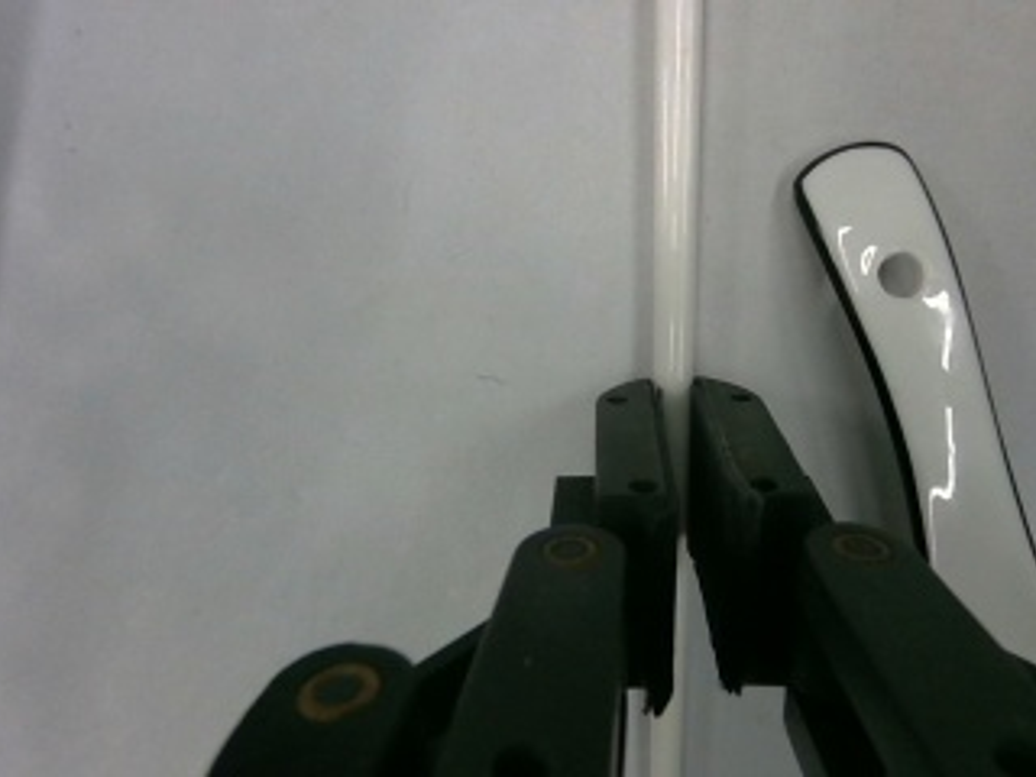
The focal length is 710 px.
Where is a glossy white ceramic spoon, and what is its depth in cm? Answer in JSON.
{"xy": [869, 215], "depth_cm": 9.9}
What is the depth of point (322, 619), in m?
0.112
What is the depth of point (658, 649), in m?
0.075
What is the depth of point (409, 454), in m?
0.109
